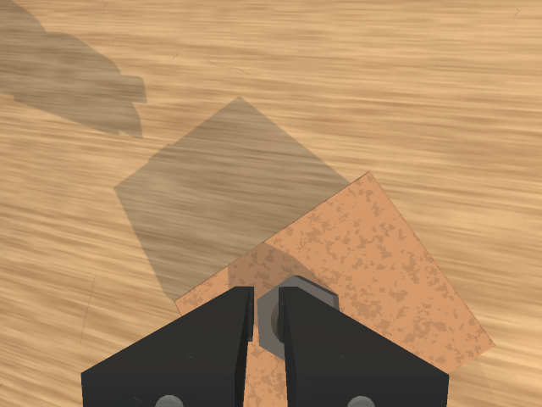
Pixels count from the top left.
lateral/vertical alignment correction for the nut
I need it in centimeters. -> 0.2 centimetres right, 1.4 centimetres down
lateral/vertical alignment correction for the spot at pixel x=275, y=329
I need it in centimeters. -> 0.4 centimetres right, 2.2 centimetres down
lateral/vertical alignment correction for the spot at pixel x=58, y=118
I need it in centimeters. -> 17.4 centimetres left, 7.1 centimetres up
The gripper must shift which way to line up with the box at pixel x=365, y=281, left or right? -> right
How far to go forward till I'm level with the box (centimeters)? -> 3.4 centimetres
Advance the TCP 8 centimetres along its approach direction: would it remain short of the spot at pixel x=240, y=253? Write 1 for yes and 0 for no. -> 1
